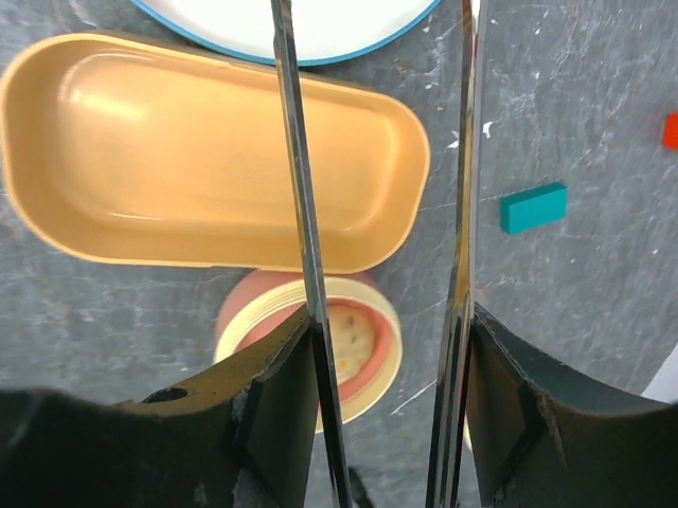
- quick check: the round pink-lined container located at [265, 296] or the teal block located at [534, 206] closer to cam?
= round pink-lined container
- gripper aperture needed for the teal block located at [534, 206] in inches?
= 1
